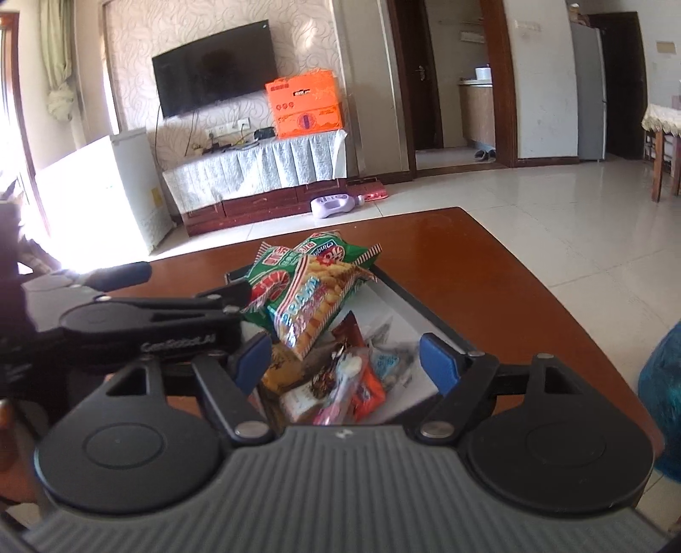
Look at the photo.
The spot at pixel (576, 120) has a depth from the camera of 88.0 in.
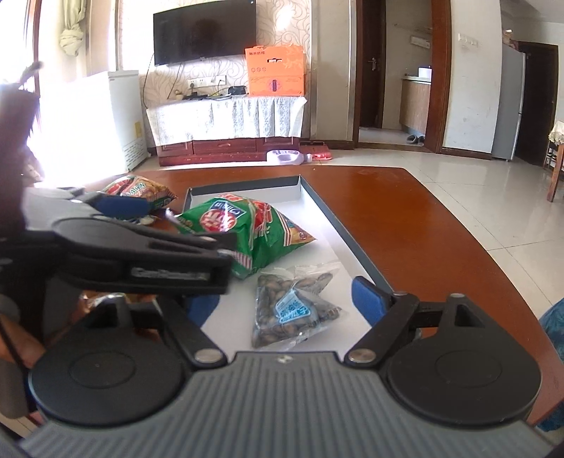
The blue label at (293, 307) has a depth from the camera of 7.6 in.
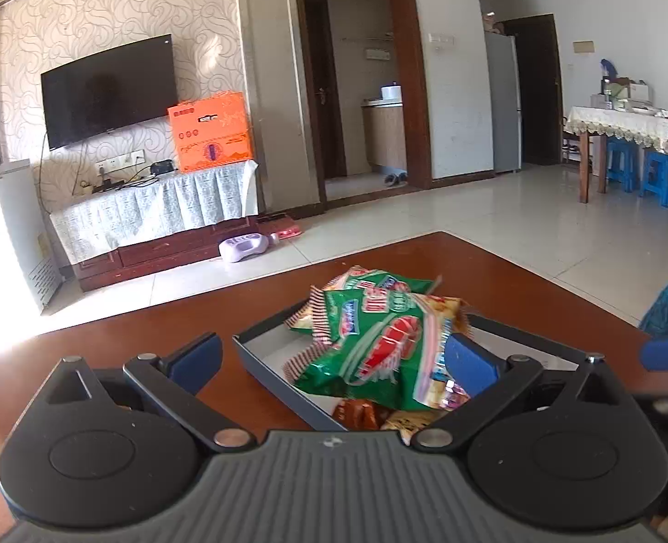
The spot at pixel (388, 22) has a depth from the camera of 126.0 in.
